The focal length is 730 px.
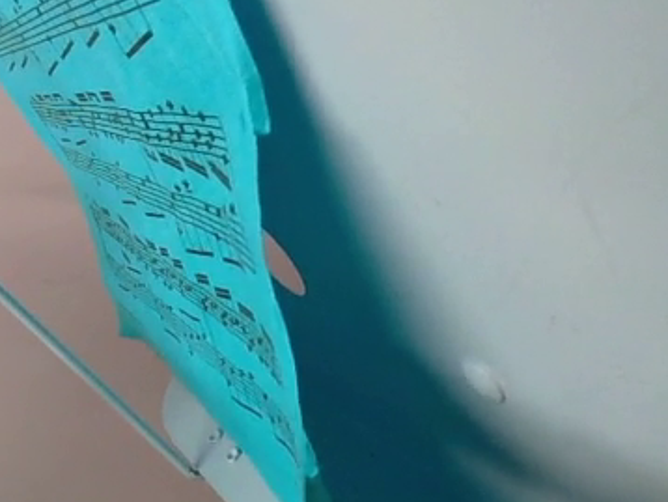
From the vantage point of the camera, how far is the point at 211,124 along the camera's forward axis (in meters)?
0.105

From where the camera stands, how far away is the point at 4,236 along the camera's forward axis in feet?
1.737

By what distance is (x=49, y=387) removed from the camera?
0.576m

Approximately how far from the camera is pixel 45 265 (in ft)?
1.790

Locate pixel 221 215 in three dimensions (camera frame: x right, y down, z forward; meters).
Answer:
(-0.018, -0.006, 0.119)

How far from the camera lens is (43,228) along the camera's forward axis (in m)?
0.540

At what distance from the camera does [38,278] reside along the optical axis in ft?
1.788

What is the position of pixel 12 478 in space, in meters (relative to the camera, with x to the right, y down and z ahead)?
(-0.266, 0.188, 0.573)

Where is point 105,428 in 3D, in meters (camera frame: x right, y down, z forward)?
(-0.196, 0.152, 0.604)

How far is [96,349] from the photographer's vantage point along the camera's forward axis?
1.881 feet

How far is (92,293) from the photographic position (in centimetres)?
56.4

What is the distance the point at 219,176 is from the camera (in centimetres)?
11.2

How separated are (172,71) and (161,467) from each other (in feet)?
1.919
